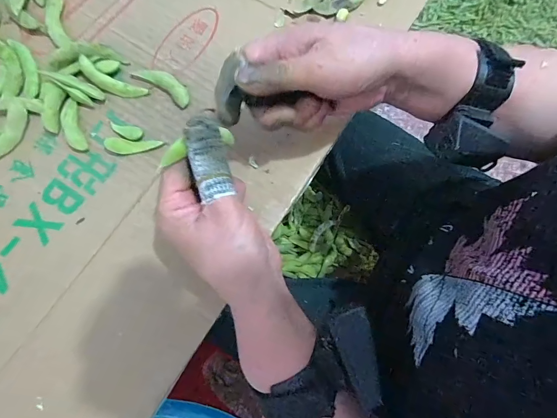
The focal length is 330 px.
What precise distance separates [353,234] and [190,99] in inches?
14.06

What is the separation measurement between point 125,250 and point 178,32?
223 mm

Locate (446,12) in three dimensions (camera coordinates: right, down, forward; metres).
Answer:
(0.591, -0.688, 1.180)

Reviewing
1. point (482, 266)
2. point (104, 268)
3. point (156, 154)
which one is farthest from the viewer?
point (156, 154)

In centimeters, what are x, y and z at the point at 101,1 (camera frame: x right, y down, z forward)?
(-18.1, -21.2, 34.2)

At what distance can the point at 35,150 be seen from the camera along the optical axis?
0.990 feet

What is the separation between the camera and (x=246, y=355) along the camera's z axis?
238mm

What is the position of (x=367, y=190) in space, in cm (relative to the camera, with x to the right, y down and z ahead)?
(14.2, -3.0, 52.9)

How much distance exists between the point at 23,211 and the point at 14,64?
140mm

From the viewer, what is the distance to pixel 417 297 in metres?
0.280

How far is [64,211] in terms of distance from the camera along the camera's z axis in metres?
0.289

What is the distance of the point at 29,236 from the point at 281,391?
245mm

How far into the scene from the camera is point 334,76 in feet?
0.716

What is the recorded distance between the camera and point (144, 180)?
30.1 cm

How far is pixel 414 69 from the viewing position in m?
0.239

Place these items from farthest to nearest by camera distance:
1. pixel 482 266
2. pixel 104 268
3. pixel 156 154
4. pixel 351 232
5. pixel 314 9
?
1. pixel 351 232
2. pixel 314 9
3. pixel 156 154
4. pixel 104 268
5. pixel 482 266

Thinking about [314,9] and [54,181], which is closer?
[54,181]

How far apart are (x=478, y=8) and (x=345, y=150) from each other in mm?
1083

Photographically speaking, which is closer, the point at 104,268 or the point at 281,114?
the point at 281,114

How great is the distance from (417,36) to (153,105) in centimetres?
23.4

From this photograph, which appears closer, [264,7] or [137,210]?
[137,210]

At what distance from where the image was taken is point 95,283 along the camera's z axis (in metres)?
0.270

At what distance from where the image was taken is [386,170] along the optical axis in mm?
506
